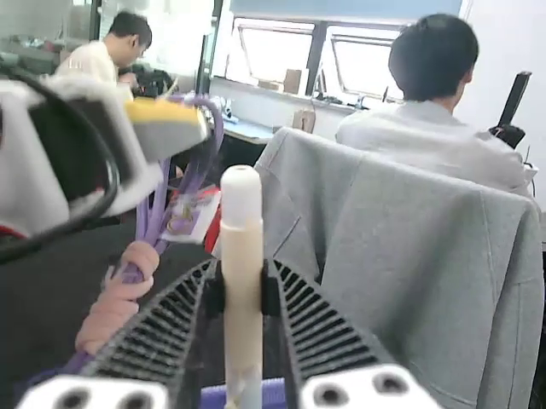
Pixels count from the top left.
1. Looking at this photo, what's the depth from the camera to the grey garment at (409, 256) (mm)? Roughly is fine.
606
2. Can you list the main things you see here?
Gripper, pale stick-like object, draped cloth, two people, windows, purple cords
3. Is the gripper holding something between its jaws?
Yes, a pale, slender object.
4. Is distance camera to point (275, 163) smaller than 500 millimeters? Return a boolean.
false
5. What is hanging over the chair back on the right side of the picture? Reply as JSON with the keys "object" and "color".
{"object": "jacket or cloth", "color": "grey"}
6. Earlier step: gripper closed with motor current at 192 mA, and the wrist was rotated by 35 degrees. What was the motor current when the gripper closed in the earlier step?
192 mA
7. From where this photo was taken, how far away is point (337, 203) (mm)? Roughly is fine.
678
